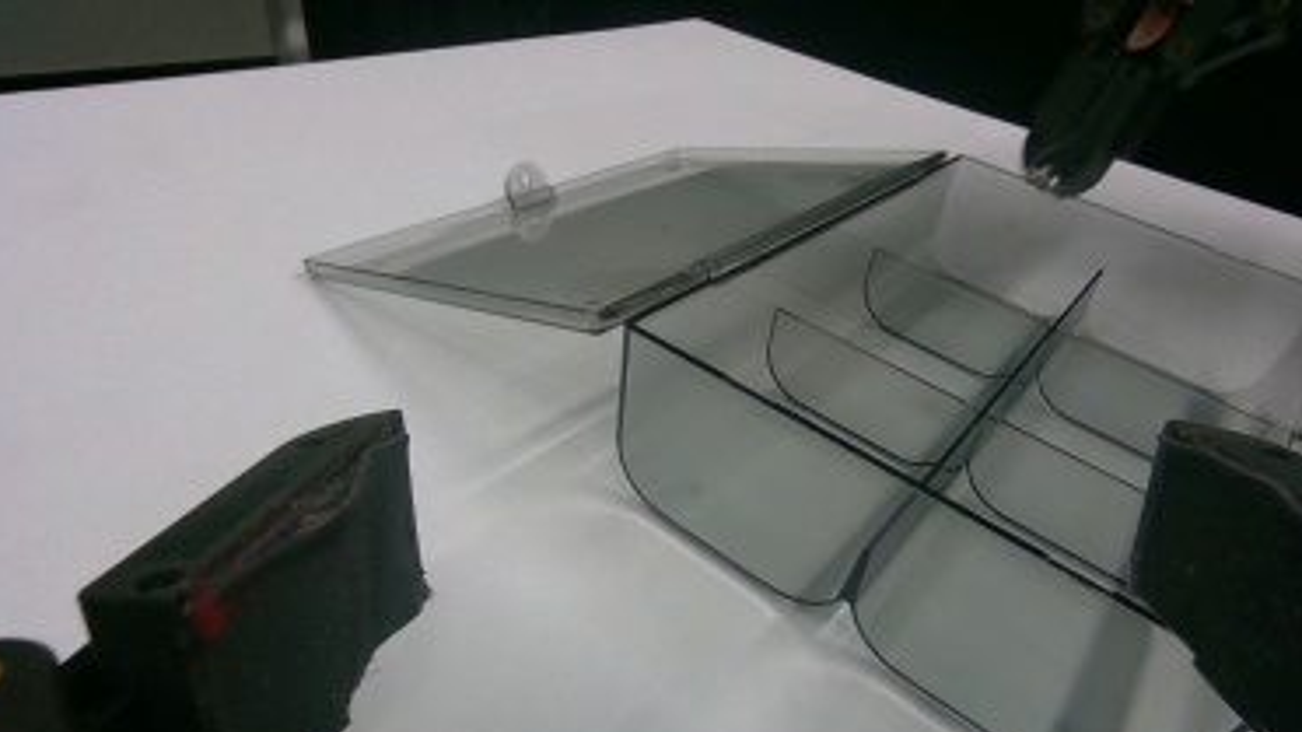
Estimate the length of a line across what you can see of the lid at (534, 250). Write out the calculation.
Physical span: about 15.3 cm
Opposite edges: (309, 271), (829, 223)
Span in the image = sqrt((829 - 309)^2 + (271 - 223)^2) = 522 px
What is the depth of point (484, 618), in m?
0.143
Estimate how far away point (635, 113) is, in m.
0.392
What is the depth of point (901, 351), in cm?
24.0
